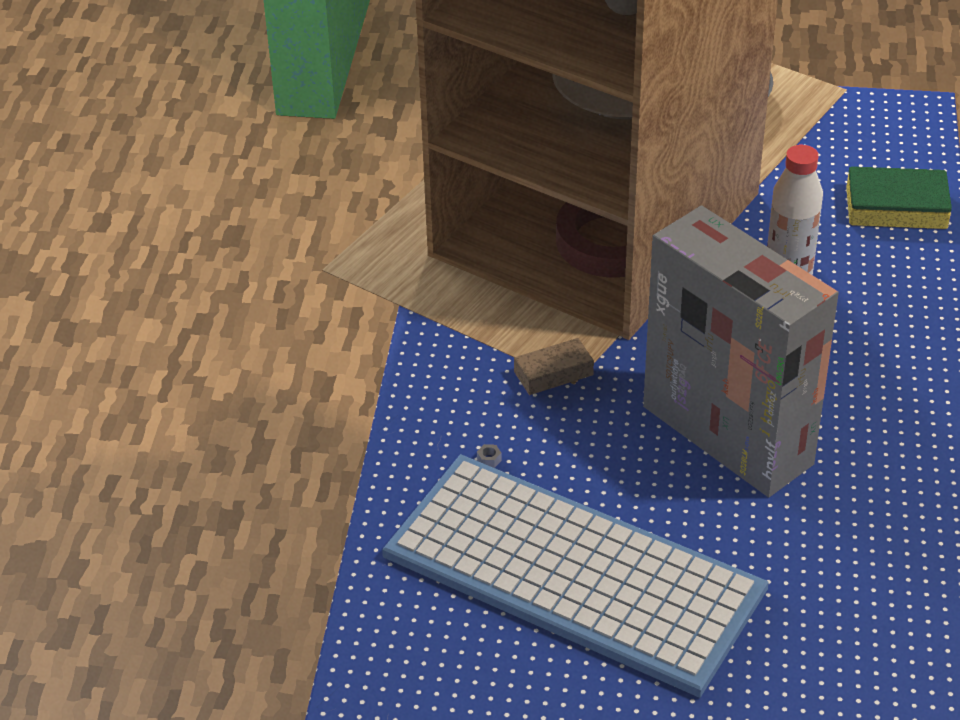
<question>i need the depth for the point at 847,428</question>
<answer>1.80m</answer>
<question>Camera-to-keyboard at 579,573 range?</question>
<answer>1.66m</answer>
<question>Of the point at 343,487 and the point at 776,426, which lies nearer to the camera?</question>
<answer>the point at 776,426</answer>
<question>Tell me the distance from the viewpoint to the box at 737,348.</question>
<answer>1.66m</answer>
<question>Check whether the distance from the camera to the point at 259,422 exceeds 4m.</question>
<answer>nope</answer>
